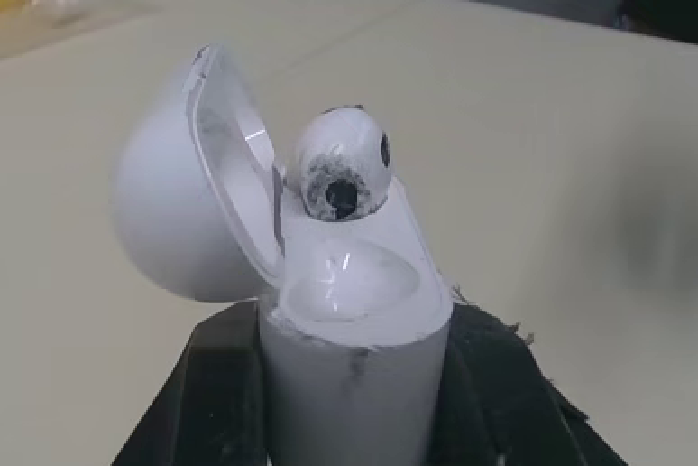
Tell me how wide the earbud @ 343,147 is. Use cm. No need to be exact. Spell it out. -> One centimetre
